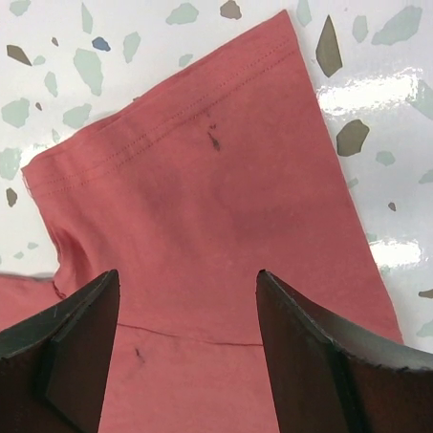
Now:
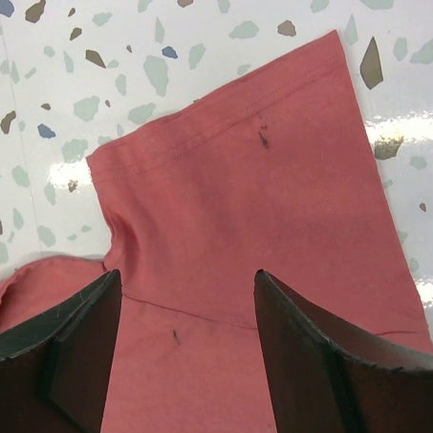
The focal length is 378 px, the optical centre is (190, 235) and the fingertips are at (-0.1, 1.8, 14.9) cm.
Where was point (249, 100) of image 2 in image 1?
[194, 96]
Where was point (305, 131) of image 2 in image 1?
[259, 128]
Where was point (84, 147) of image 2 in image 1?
[19, 157]
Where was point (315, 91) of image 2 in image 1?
[266, 82]
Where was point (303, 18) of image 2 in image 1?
out of view
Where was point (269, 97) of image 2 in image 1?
[216, 92]
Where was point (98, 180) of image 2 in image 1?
[38, 193]
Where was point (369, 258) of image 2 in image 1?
[337, 264]
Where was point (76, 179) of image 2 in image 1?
[15, 193]
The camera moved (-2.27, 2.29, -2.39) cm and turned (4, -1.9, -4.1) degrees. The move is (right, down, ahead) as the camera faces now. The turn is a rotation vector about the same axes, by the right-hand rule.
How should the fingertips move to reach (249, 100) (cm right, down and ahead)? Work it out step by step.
In image 1: (194, 96)
Lens distortion: small
Without the rotation = (194, 96) rotated by (-4, 1.9, 4.1) degrees = (215, 126)
Parallax in x = 215 - 249 = -34 px
Pixels from centre = 215 - 190 = 25 px
Depth = (focal length × move right - pixels from centre × move ahead) / parallax = (378 × (-2.27) - 25 × (-2.39)) / (-34) = (-858.06 - (-59.75)) / (-34) = -798.31 / (-34) = 23.5 cm
Right of the camera = (x - centre x) × depth / focal length = (249 - 190) × 23.5 / 378 = 3.7 cm
Down from the camera = (y - centre y) × depth / focal length = (100 - 235) × 23.5 / 378 = -8.4 cm
Offset = (right, down, depth) - fingertips = (3.7, -8.4, 23.5) - (-0.1, 1.8, 14.9) = (3.8, -10.2, 8.6) cm
Between the fingers? no
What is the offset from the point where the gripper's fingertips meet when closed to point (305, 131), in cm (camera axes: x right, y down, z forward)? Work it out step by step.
In image 1: (259, 128)
Lens distortion: small
Without the rotation = (259, 128) rotated by (-4, 1.9, 4.1) degrees = (277, 161)
Parallax in y = 161 - 131 = 30 px
Pixels from centre = 161 - 235 = -74 px
Depth = (focal length × move down - pixels from centre × move ahead) / parallax = (378 × 2.29 - (-74) × (-2.39)) / 30 = (865.62 - 176.86) / 30 = 688.76 / 30 = 23.0 cm
Right of the camera = (x - centre x) × depth / focal length = (305 - 190) × 23.0 / 378 = 7.0 cm
Down from the camera = (y - centre y) × depth / focal length = (131 - 235) × 23.0 / 378 = -6.3 cm
Offset = (right, down, depth) - fingertips = (7.0, -6.3, 23.0) - (-0.1, 1.8, 14.9) = (7.1, -8.1, 8.1) cm
Between the fingers? no
